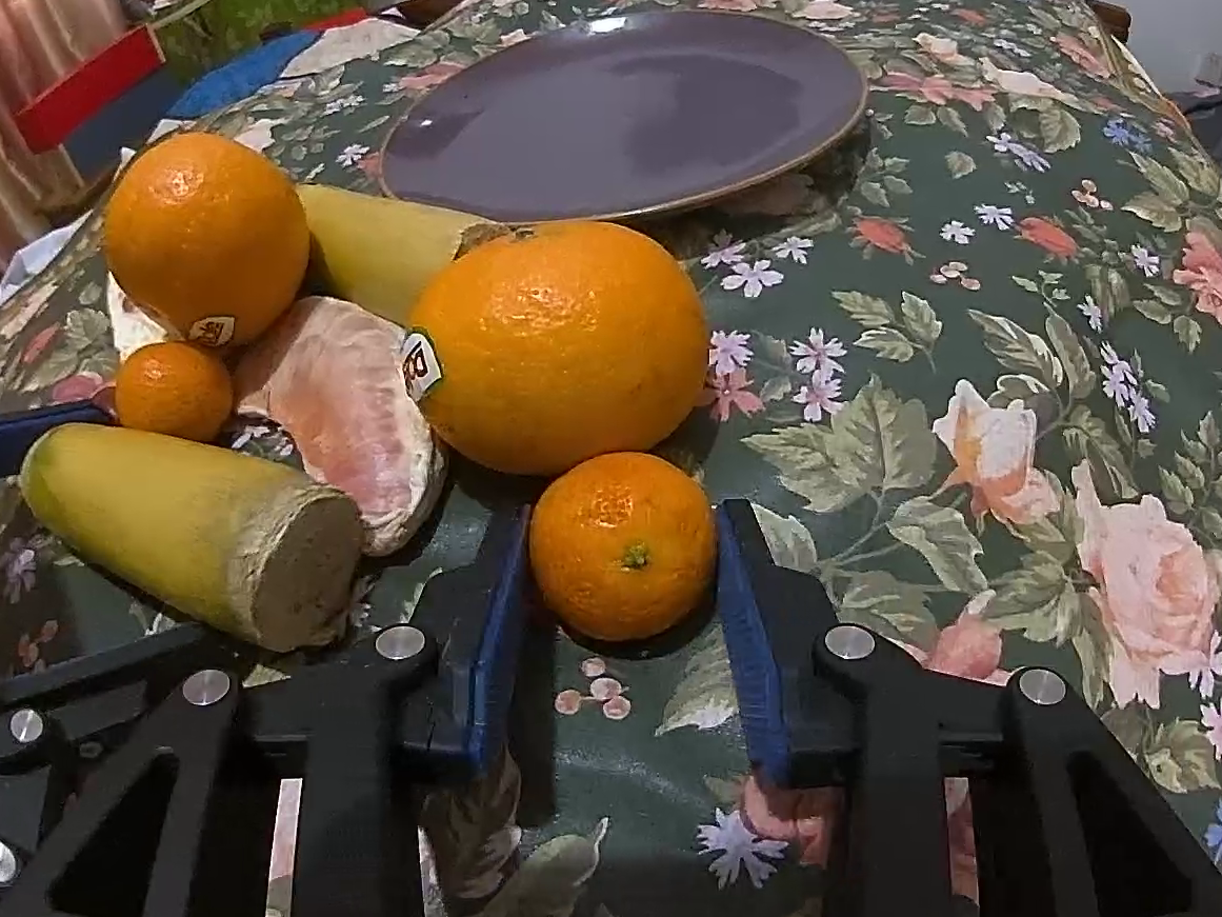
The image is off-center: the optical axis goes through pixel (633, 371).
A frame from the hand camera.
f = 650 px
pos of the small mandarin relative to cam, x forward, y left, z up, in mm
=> (101, -1, -29)
